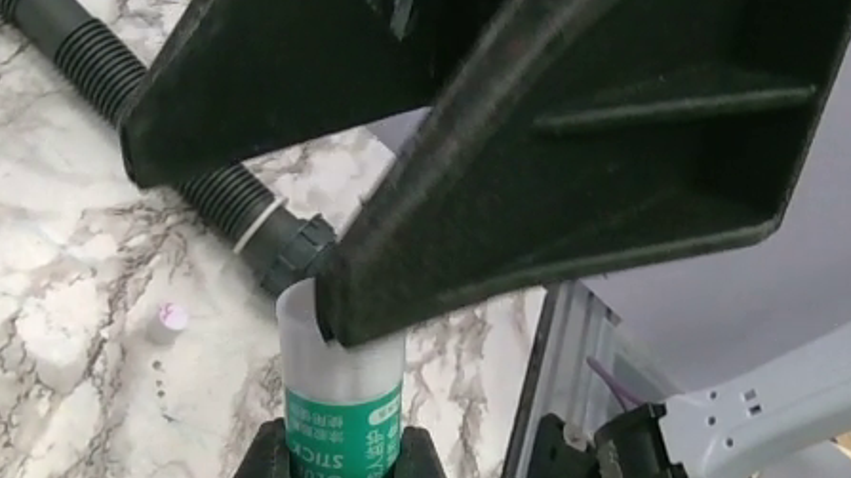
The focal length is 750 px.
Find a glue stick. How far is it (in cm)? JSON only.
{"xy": [345, 393], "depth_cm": 11.6}
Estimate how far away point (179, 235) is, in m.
0.534
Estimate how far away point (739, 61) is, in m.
0.118
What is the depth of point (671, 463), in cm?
51.0
